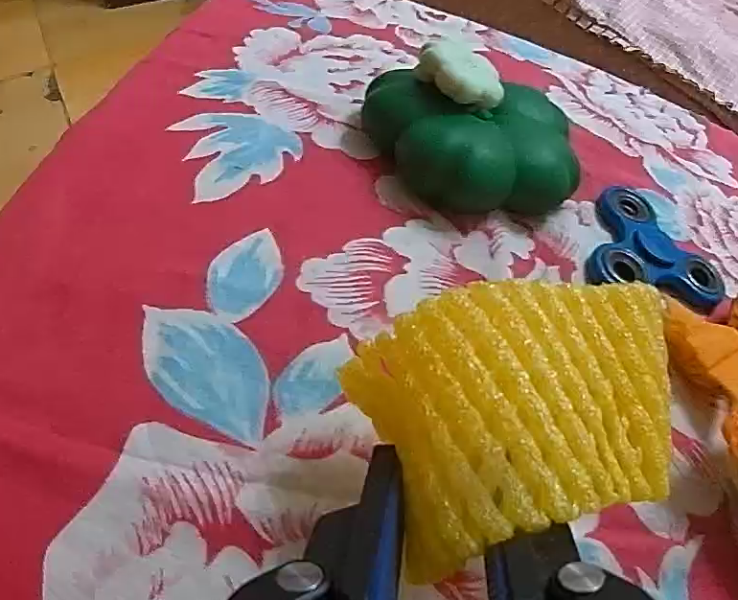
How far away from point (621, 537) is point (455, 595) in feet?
0.183

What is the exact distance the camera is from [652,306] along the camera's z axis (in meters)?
0.119

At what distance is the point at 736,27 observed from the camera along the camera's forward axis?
0.870 meters

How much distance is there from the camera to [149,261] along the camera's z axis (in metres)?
0.180

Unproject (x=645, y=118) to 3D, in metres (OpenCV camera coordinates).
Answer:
(0.170, -0.116, 0.328)

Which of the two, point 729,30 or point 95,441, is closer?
point 95,441

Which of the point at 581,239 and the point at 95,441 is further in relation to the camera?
the point at 581,239

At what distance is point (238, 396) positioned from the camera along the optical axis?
0.159 meters

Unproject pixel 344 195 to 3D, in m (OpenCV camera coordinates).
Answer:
(-0.010, -0.039, 0.218)

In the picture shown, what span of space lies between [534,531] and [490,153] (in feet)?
0.509

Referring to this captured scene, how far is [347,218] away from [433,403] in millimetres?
118

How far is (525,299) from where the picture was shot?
11.5cm

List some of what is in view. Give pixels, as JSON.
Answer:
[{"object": "yellow foam fruit net", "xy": [518, 404]}]

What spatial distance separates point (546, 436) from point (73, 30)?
5.028 feet

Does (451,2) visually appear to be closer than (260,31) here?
No

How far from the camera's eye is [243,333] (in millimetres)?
172

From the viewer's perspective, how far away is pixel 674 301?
215 millimetres

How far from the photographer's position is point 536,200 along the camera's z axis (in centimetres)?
22.3
